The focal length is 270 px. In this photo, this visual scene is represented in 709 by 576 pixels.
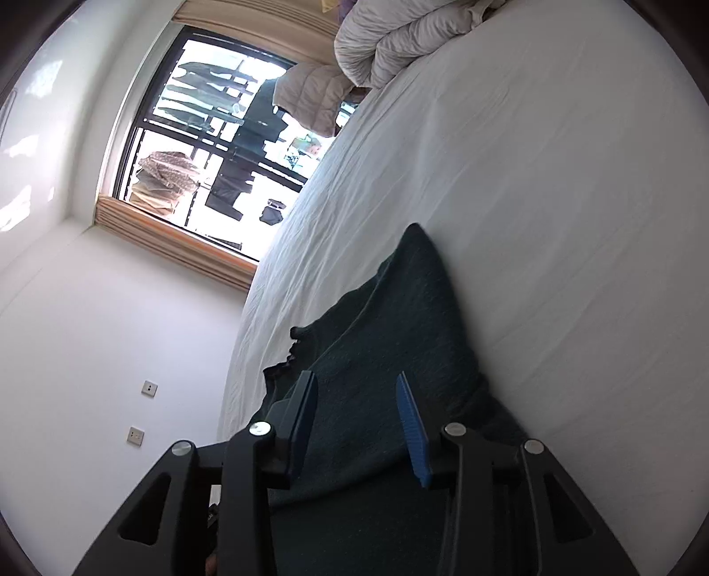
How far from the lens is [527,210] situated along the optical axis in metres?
0.130

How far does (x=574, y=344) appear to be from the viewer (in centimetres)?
8.5

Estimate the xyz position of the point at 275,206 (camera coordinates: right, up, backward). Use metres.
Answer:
(-1.120, 1.431, -3.542)

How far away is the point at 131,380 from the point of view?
119.1 cm

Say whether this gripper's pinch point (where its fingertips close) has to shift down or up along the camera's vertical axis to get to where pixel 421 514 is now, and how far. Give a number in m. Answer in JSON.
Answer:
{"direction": "down", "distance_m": 0.067}

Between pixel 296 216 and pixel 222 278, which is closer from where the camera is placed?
pixel 296 216

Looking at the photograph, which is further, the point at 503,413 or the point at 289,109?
the point at 289,109

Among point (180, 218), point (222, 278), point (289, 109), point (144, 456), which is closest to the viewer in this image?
point (144, 456)

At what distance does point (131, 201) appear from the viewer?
2265 millimetres

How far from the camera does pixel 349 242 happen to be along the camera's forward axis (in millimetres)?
363

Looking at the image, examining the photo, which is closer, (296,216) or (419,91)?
(419,91)

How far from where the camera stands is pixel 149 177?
219.5cm

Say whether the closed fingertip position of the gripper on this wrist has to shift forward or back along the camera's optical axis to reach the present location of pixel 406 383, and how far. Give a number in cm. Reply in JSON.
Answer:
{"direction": "back", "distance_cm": 2.6}

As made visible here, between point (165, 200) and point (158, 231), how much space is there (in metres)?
0.770

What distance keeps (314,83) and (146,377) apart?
88.65 inches

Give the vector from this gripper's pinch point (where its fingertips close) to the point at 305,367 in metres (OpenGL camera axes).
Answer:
(-0.058, -0.032, -0.174)

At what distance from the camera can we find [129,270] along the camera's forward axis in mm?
1715

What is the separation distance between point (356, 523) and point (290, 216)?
126.2cm

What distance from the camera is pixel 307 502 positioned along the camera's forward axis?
179mm

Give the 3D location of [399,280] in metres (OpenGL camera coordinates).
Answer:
(0.033, 0.020, -0.199)

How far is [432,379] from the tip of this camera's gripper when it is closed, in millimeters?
40

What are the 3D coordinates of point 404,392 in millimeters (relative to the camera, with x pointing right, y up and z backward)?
(19, -33, -101)

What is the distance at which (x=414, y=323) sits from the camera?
16.9 centimetres

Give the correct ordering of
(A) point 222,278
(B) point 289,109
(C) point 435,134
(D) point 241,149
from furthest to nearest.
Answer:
(A) point 222,278
(D) point 241,149
(B) point 289,109
(C) point 435,134

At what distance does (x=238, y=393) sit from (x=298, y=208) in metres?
0.799

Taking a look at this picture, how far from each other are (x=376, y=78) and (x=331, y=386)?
119.9 cm

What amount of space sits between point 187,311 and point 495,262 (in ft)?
7.402
